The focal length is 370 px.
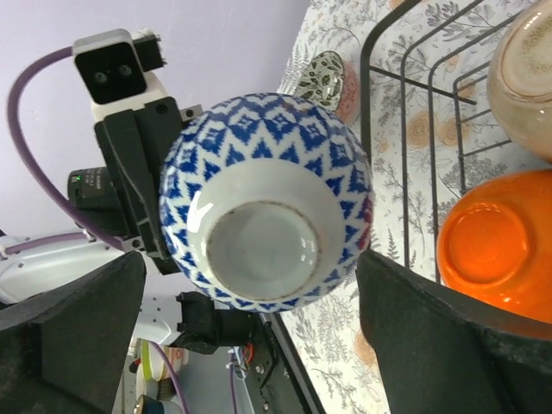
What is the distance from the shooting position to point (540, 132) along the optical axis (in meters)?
0.22

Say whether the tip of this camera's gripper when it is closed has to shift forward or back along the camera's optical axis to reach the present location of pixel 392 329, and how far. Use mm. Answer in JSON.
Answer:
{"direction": "back", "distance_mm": 36}

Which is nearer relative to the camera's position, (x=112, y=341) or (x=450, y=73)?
(x=112, y=341)

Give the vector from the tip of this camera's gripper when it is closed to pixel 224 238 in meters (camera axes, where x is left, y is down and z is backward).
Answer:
(0.011, -0.007, -0.001)

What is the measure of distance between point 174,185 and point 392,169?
0.31 m

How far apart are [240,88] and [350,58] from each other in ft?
0.92

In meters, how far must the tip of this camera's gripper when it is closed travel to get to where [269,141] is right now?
0.05

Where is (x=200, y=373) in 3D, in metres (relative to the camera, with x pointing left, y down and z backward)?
(0.174, 0.384, -0.841)

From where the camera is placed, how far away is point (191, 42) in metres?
0.67

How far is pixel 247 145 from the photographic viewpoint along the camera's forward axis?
0.500ft

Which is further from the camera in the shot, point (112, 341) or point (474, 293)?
point (474, 293)

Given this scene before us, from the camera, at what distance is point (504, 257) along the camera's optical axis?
223 millimetres

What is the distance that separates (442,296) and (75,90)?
71.5 centimetres

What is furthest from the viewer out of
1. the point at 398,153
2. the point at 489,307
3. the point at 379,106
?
the point at 379,106

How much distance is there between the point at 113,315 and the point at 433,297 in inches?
3.59

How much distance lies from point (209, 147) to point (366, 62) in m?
0.20

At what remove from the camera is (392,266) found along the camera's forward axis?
0.12 meters

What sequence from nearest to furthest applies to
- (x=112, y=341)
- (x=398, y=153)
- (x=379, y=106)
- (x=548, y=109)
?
(x=112, y=341), (x=548, y=109), (x=398, y=153), (x=379, y=106)

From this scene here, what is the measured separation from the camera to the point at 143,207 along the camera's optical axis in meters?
0.26

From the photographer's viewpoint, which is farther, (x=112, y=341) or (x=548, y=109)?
(x=548, y=109)

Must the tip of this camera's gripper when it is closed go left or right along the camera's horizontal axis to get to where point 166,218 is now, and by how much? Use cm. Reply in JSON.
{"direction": "left", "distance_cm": 4.2}

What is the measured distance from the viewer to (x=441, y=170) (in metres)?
0.37

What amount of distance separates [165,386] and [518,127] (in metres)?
0.96

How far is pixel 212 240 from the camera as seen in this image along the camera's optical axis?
0.491ft

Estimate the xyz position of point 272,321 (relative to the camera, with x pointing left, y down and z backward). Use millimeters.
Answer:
(6, 181, -589)

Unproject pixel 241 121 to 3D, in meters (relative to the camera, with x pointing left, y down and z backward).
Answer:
(0.015, -0.036, -0.159)

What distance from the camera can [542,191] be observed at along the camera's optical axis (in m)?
0.23
